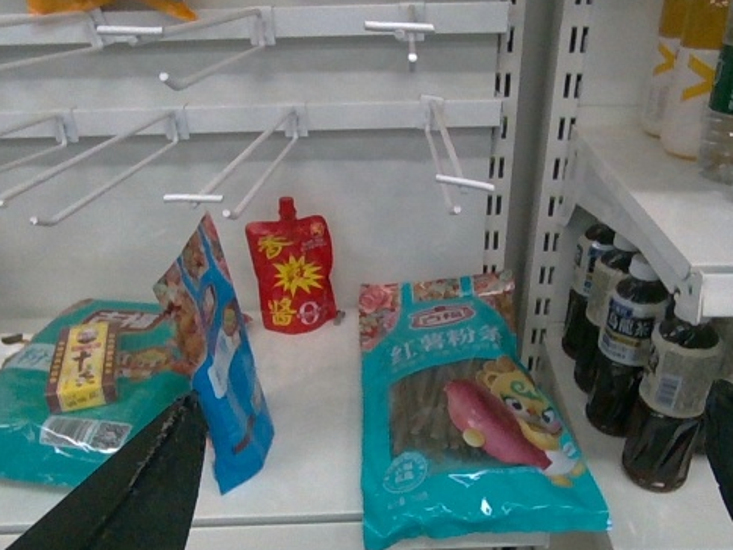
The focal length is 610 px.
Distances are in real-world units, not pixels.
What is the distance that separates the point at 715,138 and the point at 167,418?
56.0 centimetres

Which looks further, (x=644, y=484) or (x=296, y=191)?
(x=296, y=191)

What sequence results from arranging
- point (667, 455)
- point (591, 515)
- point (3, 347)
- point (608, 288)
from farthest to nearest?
point (3, 347), point (608, 288), point (667, 455), point (591, 515)

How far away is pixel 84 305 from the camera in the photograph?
75.0cm

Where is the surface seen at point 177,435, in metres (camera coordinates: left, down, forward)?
(0.027, 0.023, 0.089)

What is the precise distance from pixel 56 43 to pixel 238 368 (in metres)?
0.399

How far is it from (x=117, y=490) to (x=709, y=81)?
1.993ft

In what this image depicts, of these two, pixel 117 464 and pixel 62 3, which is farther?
pixel 62 3

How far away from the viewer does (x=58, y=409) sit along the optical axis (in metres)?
0.570

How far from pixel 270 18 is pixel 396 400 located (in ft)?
1.338

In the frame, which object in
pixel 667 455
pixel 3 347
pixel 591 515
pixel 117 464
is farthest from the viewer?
pixel 3 347

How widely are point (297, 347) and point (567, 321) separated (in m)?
0.352

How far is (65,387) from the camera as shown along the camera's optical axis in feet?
1.878

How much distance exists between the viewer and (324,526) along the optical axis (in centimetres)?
52.4

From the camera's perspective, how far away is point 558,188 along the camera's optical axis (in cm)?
74.2

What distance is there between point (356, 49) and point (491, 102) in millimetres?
157

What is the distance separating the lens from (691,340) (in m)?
0.525

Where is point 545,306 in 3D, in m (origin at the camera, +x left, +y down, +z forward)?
(-0.245, 0.044, 0.825)

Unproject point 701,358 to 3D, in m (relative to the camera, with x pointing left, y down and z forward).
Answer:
(-0.293, 0.073, 0.517)

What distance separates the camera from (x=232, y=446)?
53.5 cm

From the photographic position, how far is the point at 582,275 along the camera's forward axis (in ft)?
2.409

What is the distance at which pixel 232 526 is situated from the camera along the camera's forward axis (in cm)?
52.9

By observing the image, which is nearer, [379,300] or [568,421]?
[568,421]
